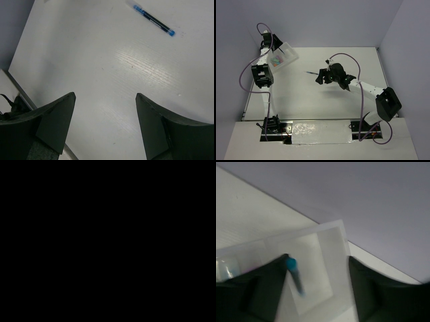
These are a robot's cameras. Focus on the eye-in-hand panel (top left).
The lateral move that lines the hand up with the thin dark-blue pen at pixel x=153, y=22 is 3.8in right.
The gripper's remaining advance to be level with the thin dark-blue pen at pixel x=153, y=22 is 7.2in.
